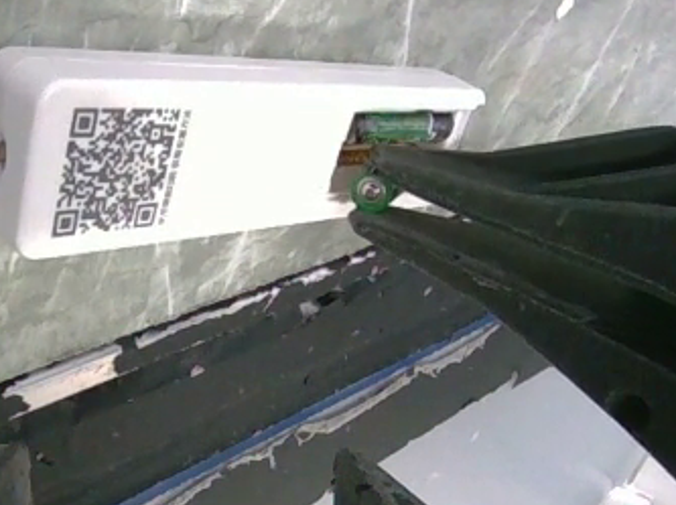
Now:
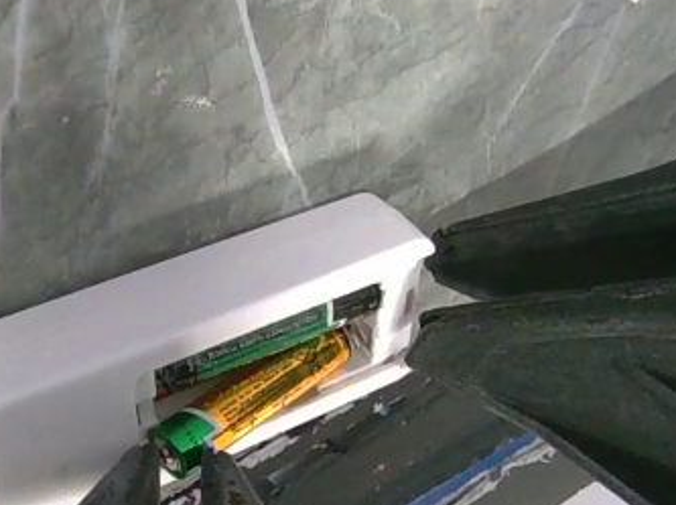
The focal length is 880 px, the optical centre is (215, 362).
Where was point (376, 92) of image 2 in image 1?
[454, 7]
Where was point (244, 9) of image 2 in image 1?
out of view
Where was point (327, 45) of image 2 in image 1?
out of view
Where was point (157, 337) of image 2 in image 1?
[369, 89]
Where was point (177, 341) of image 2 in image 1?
[377, 97]
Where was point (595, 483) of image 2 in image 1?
[443, 424]
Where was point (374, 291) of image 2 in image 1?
[450, 121]
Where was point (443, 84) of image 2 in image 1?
[478, 21]
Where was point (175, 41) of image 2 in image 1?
out of view
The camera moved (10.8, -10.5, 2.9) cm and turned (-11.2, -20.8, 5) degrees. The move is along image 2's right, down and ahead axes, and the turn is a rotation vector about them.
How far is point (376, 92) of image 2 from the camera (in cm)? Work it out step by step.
Match in image 1: (454, 7)
Lens distortion: small
Without the rotation = (454, 7) rotated by (11.2, 20.8, -5) degrees = (860, -359)
Parallax in x = 860 - 376 = 484 px
Pixels from centre = 860 - 215 = 645 px
Depth = (focal length · move right - pixels from centre · move ahead) / parallax = (880 · 10.8 - 645 · 2.9) / 484 = (9504 - 1870.5) / 484 = 7633.5 / 484 = 15.8 cm
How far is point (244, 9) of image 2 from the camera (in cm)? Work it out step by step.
Match in image 1: out of view, so can't triangulate
Depth ≈ 13.4 cm
